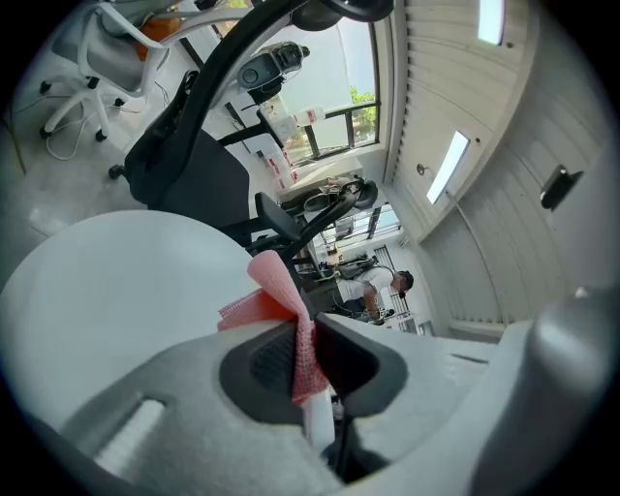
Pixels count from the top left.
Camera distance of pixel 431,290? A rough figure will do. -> ~2.4 m.
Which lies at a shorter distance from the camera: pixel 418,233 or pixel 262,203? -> Pixel 262,203.
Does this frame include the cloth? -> Yep.
